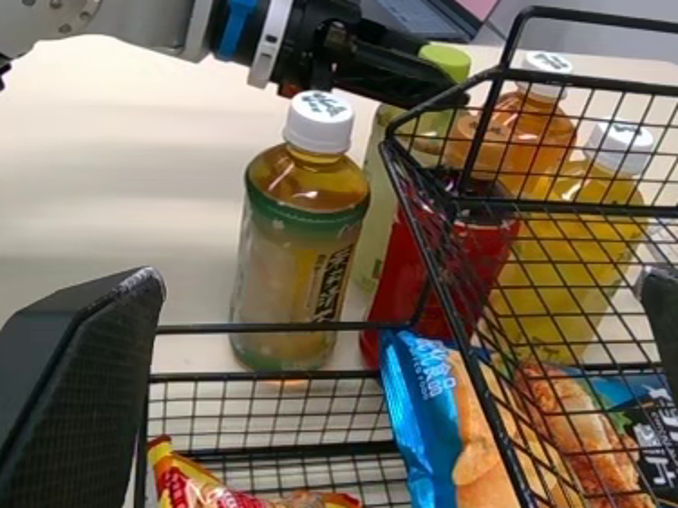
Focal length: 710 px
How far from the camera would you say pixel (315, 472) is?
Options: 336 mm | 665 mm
336 mm
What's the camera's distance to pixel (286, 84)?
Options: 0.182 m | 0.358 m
0.358 m
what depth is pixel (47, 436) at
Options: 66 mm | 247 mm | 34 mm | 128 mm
66 mm
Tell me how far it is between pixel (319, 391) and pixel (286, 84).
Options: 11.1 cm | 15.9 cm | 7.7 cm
15.9 cm
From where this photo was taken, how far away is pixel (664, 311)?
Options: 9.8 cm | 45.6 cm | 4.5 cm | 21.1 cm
9.8 cm
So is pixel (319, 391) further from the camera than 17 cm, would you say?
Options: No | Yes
Yes
